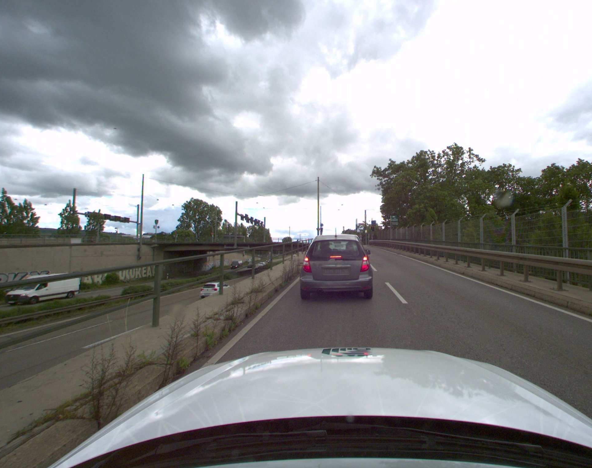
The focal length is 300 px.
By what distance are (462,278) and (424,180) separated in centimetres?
3567

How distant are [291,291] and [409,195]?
104 ft

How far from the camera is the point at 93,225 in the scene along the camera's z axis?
61044mm

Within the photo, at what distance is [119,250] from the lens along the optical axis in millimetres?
51493

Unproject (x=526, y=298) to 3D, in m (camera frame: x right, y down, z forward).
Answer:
(5.46, 1.51, 6.25)

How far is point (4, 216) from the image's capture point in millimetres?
54594

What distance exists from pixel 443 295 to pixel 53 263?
46527 millimetres

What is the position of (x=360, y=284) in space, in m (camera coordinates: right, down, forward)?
(1.54, 1.15, 6.68)

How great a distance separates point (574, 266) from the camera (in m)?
5.81

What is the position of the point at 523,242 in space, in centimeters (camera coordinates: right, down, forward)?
(788, 30, 917)

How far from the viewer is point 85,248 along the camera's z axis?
45.3m

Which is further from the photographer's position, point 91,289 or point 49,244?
point 49,244

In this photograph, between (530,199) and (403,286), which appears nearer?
(403,286)

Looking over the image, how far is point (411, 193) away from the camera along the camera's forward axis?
35900 millimetres

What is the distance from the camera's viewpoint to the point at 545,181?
185 ft

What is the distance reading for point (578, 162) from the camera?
173 ft

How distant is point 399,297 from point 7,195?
67.8m

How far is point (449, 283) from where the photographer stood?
28.2 feet

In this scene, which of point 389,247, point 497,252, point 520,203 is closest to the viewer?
point 497,252

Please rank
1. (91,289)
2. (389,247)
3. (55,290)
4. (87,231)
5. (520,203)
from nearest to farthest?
1. (389,247)
2. (55,290)
3. (91,289)
4. (520,203)
5. (87,231)

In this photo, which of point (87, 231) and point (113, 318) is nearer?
point (113, 318)

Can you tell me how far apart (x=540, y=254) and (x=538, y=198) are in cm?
5139

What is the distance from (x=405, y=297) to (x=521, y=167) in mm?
62133
